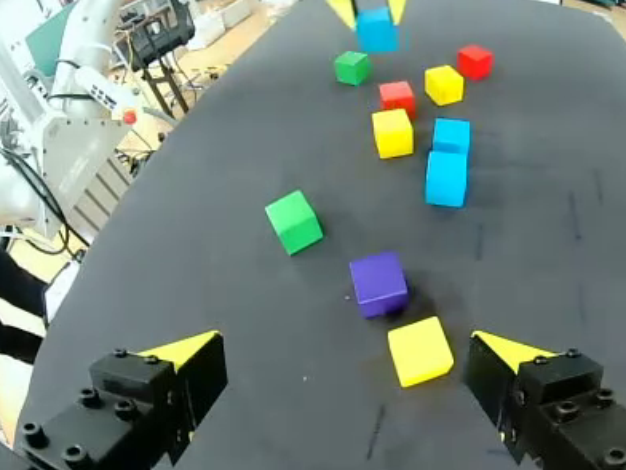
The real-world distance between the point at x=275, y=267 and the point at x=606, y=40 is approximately 64.5 cm.
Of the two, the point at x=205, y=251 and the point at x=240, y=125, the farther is the point at x=240, y=125.
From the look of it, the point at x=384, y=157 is 29.1 cm from the camera.
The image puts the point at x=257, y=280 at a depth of 25.4 cm.
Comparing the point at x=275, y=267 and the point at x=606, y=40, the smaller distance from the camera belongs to the point at x=275, y=267.
